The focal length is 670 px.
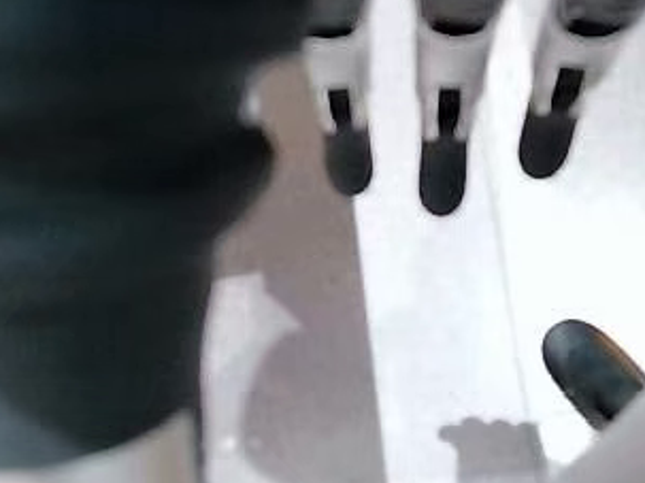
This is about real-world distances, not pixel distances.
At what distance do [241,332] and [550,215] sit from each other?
325 mm

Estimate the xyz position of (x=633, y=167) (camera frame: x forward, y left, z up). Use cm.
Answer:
(62.0, -28.2, 6.6)

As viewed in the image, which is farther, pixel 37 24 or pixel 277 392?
pixel 277 392

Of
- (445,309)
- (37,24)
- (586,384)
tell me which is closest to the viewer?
(37,24)

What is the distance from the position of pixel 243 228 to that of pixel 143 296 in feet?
2.127

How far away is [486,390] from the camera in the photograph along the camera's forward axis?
60.5cm

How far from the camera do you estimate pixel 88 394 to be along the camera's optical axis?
81mm

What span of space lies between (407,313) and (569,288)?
5.93 inches

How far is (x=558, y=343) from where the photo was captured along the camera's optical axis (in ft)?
1.927

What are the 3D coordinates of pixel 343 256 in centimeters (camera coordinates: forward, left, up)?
(68.1, -2.2, -1.6)

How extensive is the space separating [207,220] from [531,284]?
579 mm

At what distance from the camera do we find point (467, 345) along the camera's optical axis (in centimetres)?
62.1

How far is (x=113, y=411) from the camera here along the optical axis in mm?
85

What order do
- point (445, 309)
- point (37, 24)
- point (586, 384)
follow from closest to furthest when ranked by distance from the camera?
point (37, 24) < point (586, 384) < point (445, 309)

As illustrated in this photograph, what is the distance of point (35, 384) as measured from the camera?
3.01 inches

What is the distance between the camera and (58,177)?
0.066 m

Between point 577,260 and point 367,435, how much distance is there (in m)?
0.255

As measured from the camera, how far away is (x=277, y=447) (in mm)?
652

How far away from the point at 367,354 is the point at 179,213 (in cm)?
58.7

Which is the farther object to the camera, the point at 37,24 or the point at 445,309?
the point at 445,309

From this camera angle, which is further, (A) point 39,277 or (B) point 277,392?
(B) point 277,392

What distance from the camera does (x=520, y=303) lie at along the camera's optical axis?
24.30 inches

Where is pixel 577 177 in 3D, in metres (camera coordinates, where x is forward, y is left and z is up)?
(0.633, -0.237, 0.057)
